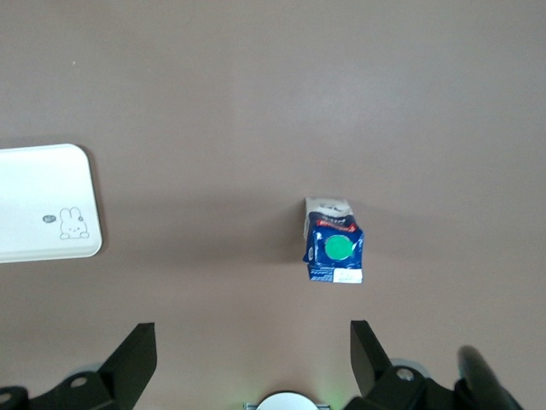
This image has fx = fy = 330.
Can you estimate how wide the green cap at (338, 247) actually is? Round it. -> 4 cm
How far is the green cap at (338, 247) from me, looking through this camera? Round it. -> 43 cm
